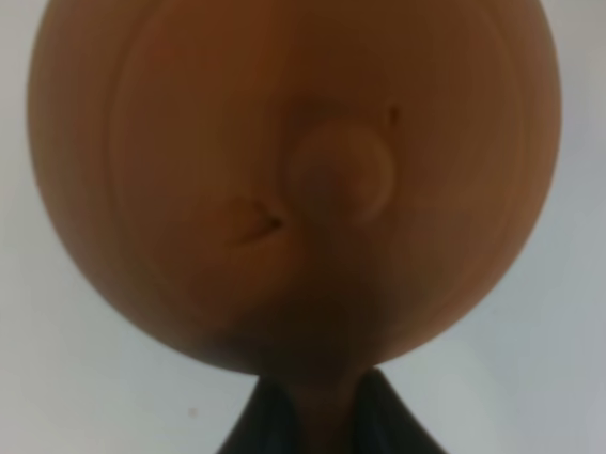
What depth does the camera see the spot at pixel [548, 214] at, in mm? Answer in JSON.
=> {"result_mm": 258}
Give me the range from the camera to the spot at pixel [573, 355]. Answer in mm. Answer in JSON.
=> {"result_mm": 253}
i need the depth for the spot at pixel [517, 363]
Answer in mm. Answer in JSON.
=> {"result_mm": 251}
Along the viewing direction, how far away is the spot at pixel [26, 200], in mm? Answer in JSON.
=> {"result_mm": 235}
The spot at pixel [130, 328] — depth, in mm? Answer in JSON.
=> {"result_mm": 236}
In this photo, does the spot at pixel [515, 255] lie less than 400 millimetres from the point the shot was taken from? Answer in JSON.
=> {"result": true}
What distance separates the spot at pixel [570, 377] from the spot at pixel [515, 255], in mm? Answer in JSON.
=> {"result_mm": 51}
